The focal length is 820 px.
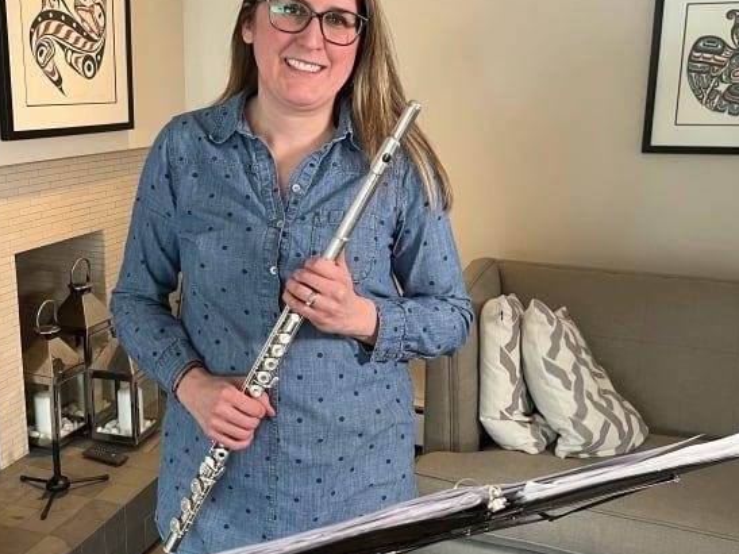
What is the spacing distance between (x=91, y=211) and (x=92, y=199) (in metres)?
0.04

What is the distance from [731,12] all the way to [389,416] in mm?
2030

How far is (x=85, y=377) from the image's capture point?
2583 millimetres

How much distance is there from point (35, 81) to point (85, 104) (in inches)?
10.2

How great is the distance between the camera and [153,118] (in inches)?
117

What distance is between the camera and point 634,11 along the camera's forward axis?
2.67 meters

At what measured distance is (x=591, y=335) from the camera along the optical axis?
2.50 meters

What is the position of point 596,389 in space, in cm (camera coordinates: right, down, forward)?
(62, 31, 228)

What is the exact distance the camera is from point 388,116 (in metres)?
1.15

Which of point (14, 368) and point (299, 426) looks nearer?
point (299, 426)

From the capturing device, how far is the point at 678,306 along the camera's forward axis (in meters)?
2.44

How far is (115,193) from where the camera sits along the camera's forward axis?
282 cm

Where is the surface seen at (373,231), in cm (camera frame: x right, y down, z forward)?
(0, -6, 111)

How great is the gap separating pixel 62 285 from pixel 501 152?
163 cm

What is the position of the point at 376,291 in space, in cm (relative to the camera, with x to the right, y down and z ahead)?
(1, 2, 113)

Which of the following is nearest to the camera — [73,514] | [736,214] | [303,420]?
[303,420]

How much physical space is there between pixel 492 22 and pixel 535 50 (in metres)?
0.18

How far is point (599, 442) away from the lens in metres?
2.18

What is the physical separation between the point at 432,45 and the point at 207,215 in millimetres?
1968

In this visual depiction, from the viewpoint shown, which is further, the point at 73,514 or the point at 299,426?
the point at 73,514

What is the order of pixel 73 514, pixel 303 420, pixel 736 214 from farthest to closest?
pixel 736 214 → pixel 73 514 → pixel 303 420

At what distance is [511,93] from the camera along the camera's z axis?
2835 mm
